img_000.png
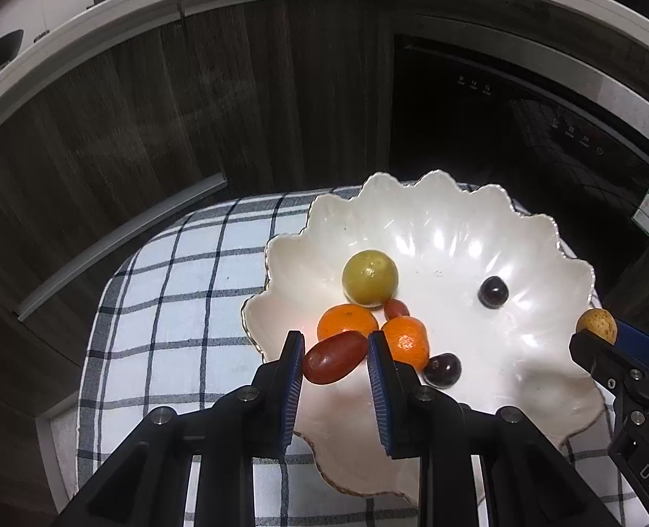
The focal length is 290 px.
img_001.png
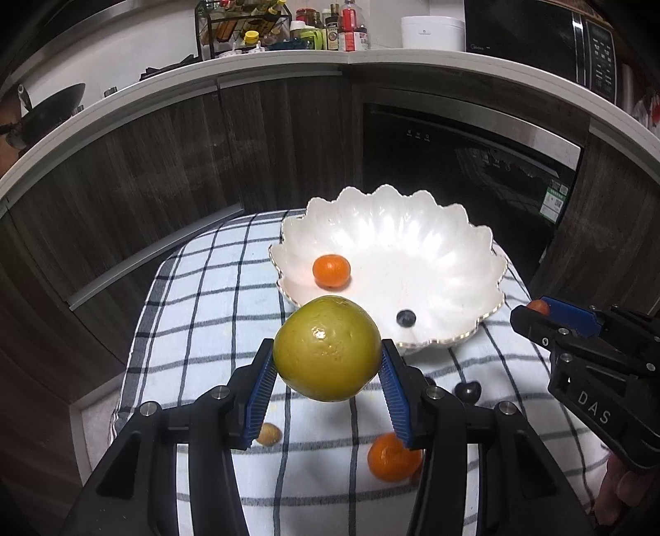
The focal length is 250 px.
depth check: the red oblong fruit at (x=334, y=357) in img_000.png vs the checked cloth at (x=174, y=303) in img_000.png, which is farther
The checked cloth.
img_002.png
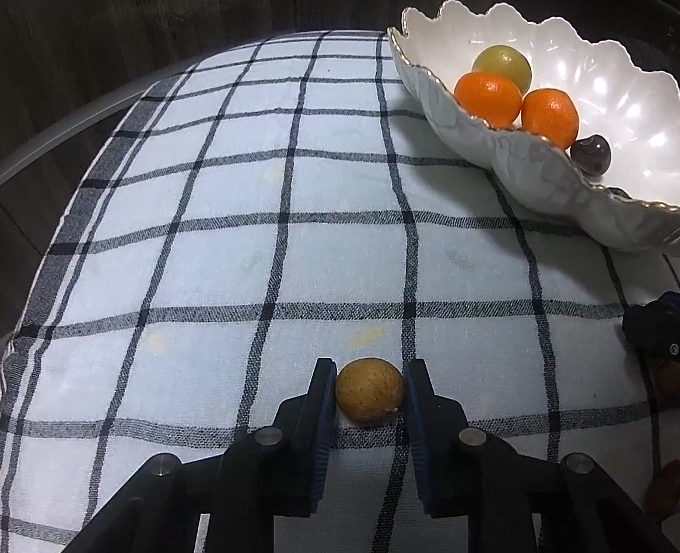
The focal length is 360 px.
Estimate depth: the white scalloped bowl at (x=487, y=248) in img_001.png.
0.283 m.
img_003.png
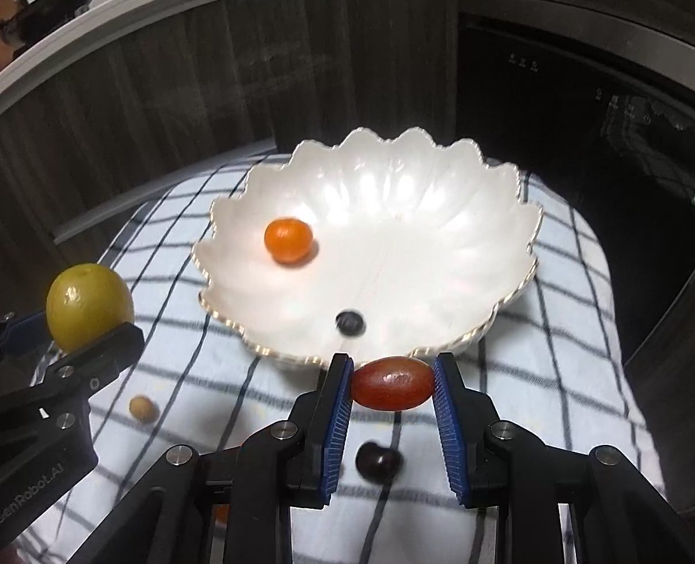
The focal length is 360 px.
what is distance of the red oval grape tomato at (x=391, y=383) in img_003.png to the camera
0.112 m.
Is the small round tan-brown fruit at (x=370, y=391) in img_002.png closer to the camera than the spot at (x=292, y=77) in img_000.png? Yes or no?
Yes.
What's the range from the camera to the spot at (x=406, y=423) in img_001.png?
0.070 m.
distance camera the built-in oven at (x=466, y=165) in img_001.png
0.476 m.
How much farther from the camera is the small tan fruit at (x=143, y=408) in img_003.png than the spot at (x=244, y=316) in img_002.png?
0.087 m.
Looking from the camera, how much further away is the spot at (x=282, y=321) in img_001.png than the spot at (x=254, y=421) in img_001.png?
0.223 m.
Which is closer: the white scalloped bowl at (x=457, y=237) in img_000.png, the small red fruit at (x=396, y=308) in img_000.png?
The small red fruit.
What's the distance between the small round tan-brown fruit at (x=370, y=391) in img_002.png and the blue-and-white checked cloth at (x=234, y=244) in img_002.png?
0.103 m.
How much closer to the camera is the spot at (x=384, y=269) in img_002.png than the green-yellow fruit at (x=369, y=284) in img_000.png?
0.064 m.
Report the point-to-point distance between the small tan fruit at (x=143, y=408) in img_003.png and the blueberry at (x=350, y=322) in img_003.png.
0.184 m.
